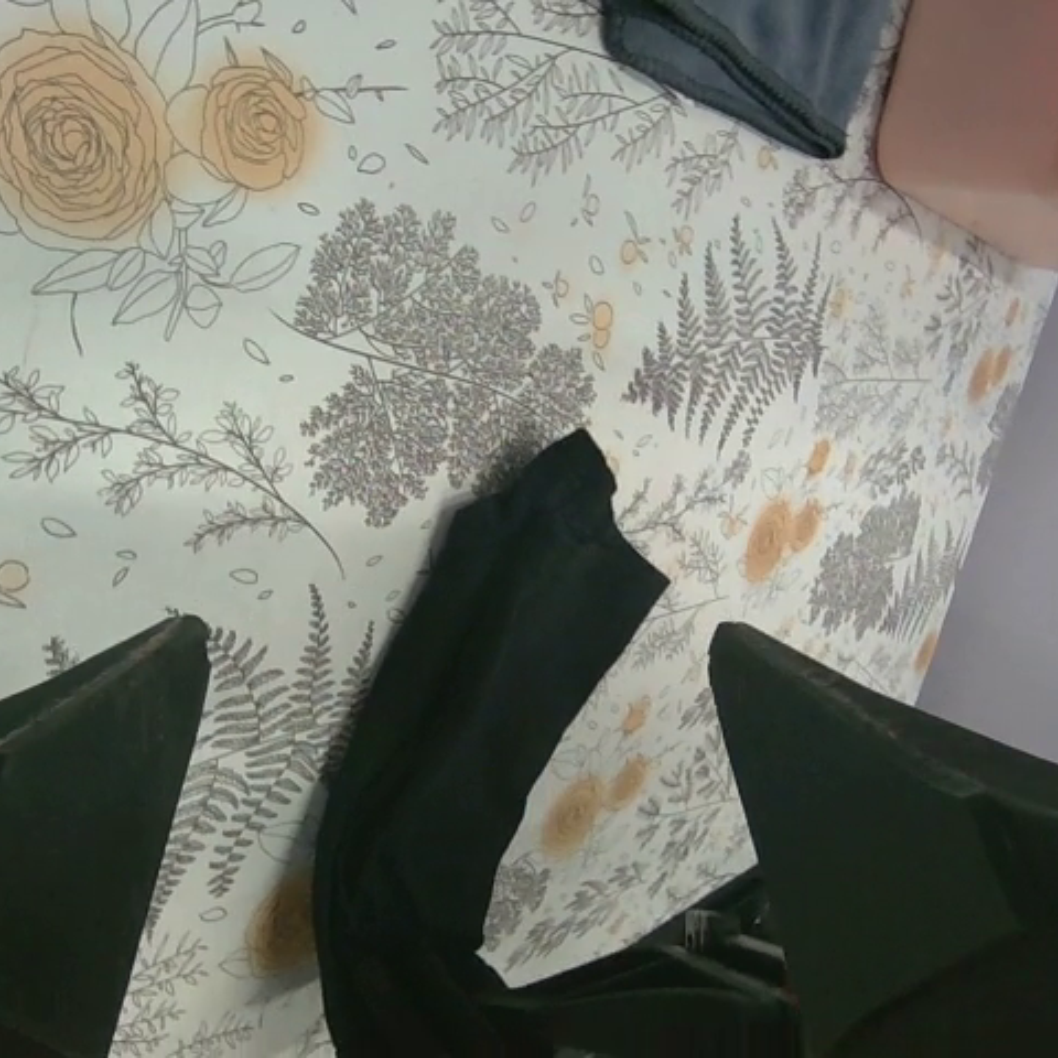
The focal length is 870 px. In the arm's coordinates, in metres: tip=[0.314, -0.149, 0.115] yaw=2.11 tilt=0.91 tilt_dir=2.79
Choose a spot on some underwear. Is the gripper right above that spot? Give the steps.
Underwear: at (483, 682)
Going straight down, the gripper lands at: (186, 511)
Error right in the picture ~ 0.084 m
Error up in the picture ~ -0.074 m
Picture right, in the arm's axes = (cos(yaw), sin(yaw)) = (cos(2.11), sin(2.11)) = (-0.513, 0.858)
Picture up, in the arm's axes = (-sin(yaw), cos(yaw)) = (-0.858, -0.513)
Move = error right * picture right + error up * picture up = 0.084 * (-0.513, 0.858) + (-0.074) * (-0.858, -0.513) = (0.020, 0.110) m
Target = tip + move = (0.314, -0.149) + (0.020, 0.110) = (0.334, -0.039) m
Distance to move = sqrt(0.020**2 + 0.110**2) = 0.112 m
Lined up (within 0.02 m)? 0.112 >= 0.02, so no
